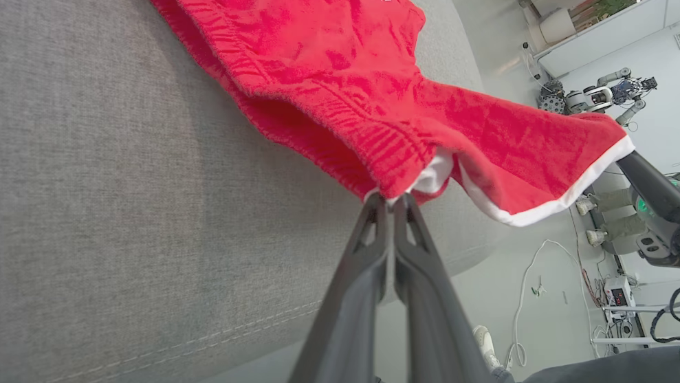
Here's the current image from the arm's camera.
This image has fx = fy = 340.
Seen from the camera, the spot at (243, 199) lies at a depth of 0.20 meters.
In this image, the depth of the spot at (310, 22) is roughly 0.20 meters.
Depth-wise, of the spot at (447, 344) and the spot at (624, 322), the nearer is the spot at (447, 344).
The estimated depth of the spot at (535, 245) from the camera is 1.61 meters.
Measured from the camera, the spot at (350, 281) is 0.07 meters away.
As the crow flies, the spot at (535, 245) to the spot at (447, 344) is 1.85 meters.
Relative to the camera, the spot at (585, 278) sits at a depth of 2.18 meters.
The Euclidean distance from the spot at (585, 278) to the spot at (243, 199) measures 2.73 meters.
